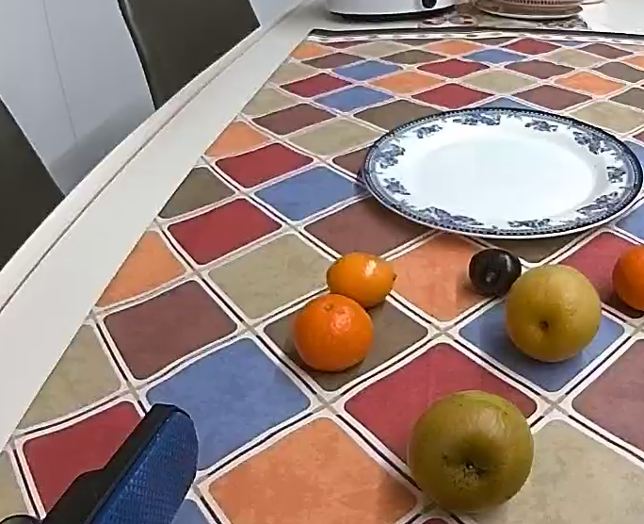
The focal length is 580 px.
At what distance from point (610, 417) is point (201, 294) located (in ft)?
0.820

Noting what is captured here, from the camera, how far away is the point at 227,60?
32.32 inches

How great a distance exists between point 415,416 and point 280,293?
0.415 feet

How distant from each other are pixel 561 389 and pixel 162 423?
0.705 ft

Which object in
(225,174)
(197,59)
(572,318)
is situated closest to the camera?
(572,318)

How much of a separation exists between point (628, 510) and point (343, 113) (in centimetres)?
47.2

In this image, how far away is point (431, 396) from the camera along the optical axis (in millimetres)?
270

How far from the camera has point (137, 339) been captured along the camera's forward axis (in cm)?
33.5

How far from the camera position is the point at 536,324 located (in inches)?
10.10

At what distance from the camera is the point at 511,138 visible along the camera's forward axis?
483 millimetres

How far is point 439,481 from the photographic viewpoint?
201mm

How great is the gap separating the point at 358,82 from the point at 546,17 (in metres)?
0.435

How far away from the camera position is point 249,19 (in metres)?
1.160

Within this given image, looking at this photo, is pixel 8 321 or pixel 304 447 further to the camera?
pixel 8 321

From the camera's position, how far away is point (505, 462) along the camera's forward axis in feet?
0.638

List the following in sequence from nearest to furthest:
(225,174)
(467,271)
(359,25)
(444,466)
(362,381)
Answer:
1. (444,466)
2. (362,381)
3. (467,271)
4. (225,174)
5. (359,25)

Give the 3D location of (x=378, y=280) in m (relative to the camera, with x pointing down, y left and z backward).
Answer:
(0.010, -0.031, -0.317)

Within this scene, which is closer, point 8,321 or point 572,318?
point 572,318

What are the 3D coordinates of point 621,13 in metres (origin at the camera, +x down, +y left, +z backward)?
(-0.481, -0.557, -0.925)

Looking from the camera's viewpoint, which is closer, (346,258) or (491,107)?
(346,258)

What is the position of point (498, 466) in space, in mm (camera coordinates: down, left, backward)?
(75, -62, -194)

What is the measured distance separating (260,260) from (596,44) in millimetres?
647

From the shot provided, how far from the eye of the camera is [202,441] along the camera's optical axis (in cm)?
26.8
